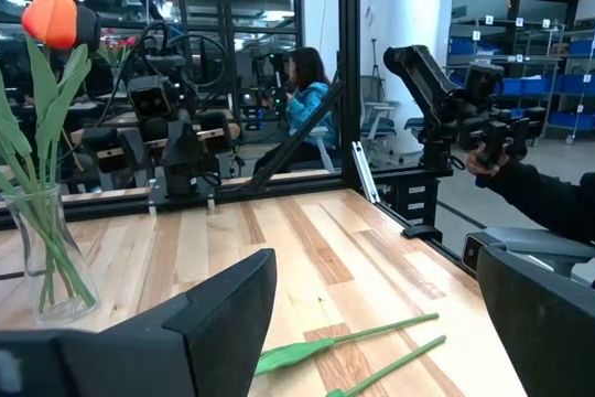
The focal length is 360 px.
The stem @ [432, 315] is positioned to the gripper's right.
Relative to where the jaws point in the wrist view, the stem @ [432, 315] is 20 centimeters down.
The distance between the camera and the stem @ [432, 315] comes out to 40 centimeters.
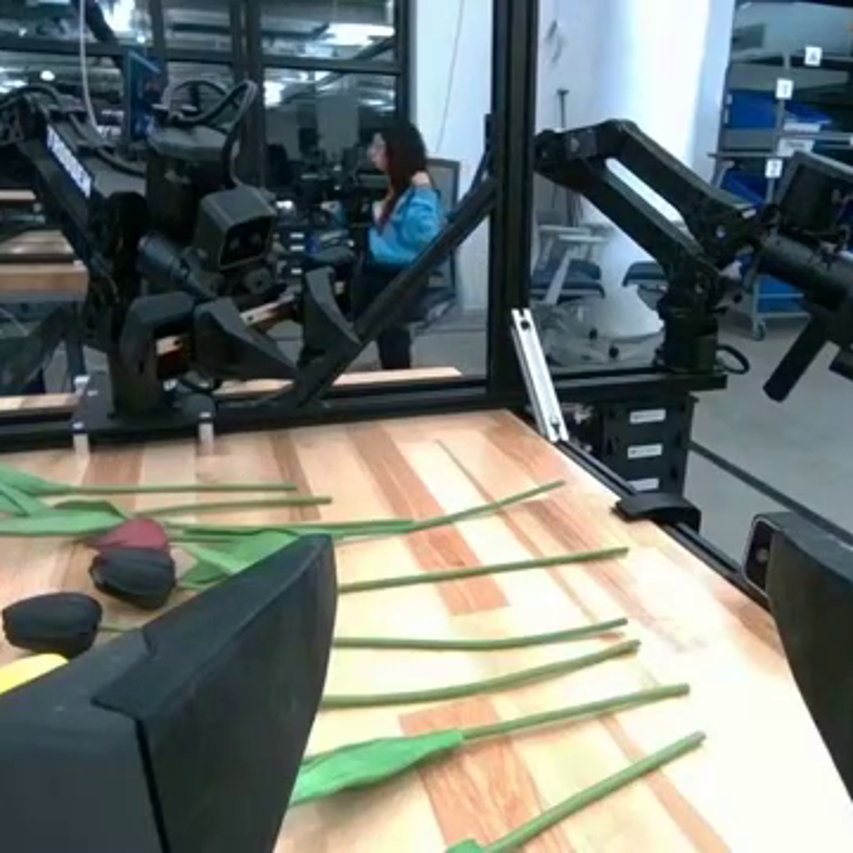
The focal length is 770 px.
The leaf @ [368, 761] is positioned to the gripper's left.
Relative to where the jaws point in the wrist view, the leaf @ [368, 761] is 20 centimeters down.
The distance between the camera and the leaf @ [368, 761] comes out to 35 centimeters.
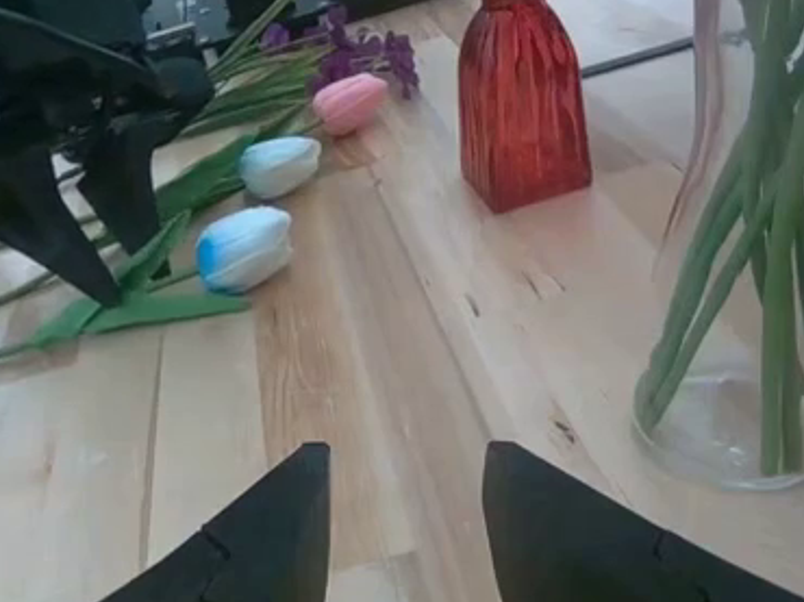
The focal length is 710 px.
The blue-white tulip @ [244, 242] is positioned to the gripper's left.
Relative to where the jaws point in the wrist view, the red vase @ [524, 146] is 3 centimeters up.
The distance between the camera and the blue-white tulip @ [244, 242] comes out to 33 centimeters.
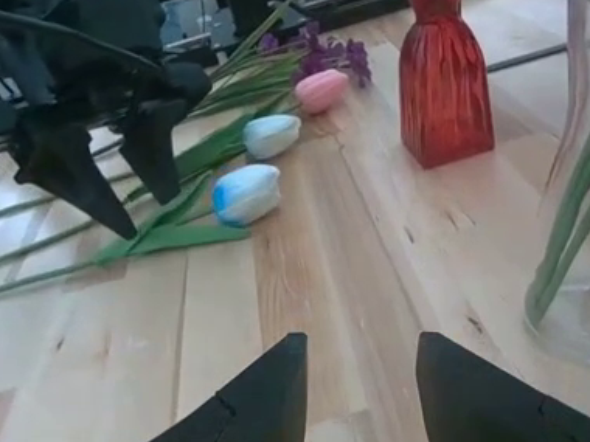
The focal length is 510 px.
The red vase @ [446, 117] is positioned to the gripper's right.
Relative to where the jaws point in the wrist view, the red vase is 3 centimeters up.
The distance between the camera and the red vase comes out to 33 centimeters.
